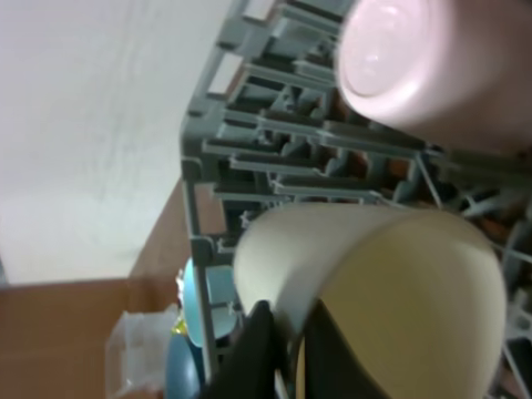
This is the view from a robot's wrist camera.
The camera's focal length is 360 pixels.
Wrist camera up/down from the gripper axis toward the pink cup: up
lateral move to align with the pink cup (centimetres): right 5.9
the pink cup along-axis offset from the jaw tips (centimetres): 5.4
